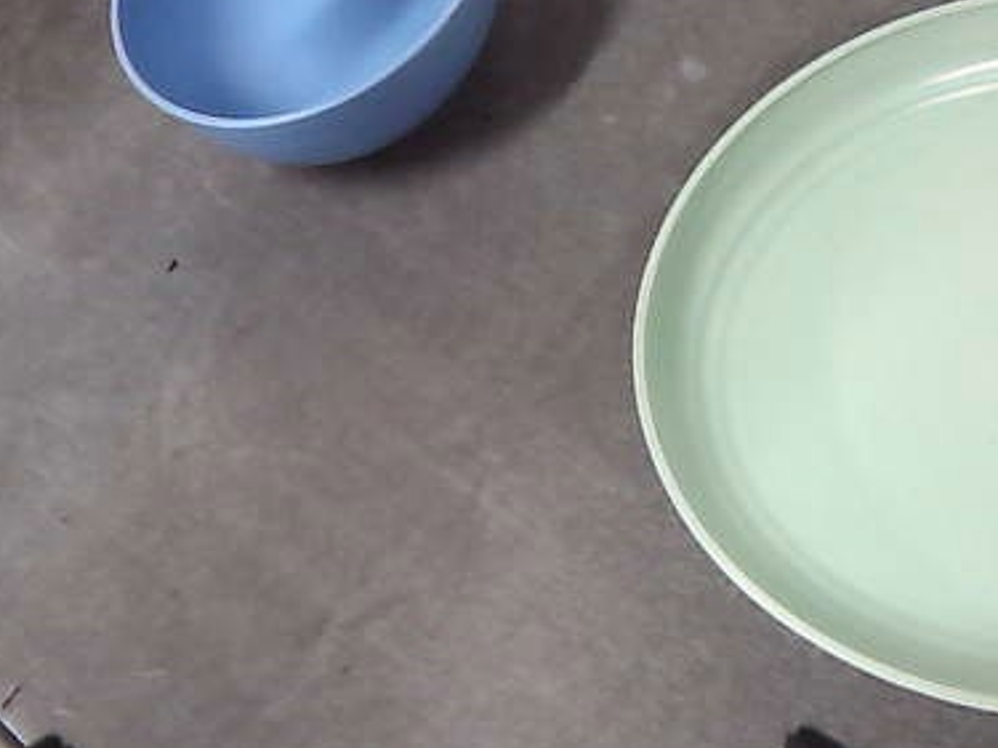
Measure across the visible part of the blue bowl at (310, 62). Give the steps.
True size ~ 13.1 cm
Edges: (113, 6), (493, 6)
Size in the image = 493 - 113 = 380 px
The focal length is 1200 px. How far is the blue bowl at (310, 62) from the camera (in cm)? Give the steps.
Depth = focal length * true size / size in the image = 1200 * 13.1 / 380 = 41.4 cm
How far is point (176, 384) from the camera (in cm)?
40.9
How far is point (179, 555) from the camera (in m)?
0.383
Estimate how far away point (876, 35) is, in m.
0.339
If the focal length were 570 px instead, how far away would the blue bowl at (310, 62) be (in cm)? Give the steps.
Depth = focal length * true size / size in the image = 570 * 13.1 / 380 = 19.6 cm
